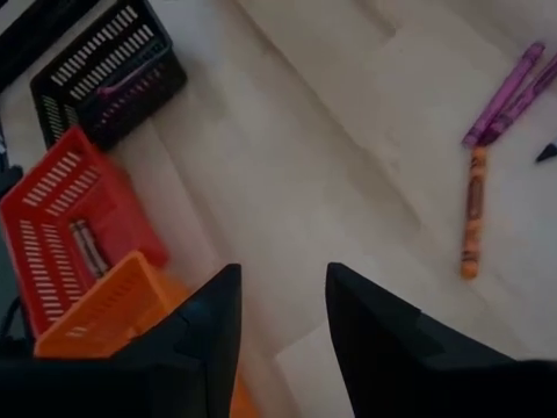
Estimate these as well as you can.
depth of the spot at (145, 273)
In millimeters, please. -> 273 mm
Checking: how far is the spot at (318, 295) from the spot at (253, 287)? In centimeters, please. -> 5.0 cm
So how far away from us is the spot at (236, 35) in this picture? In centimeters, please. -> 37.0 cm
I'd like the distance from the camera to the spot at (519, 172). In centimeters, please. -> 24.6 cm
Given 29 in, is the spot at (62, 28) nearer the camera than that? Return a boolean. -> true
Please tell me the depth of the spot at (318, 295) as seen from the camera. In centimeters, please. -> 26.5 cm
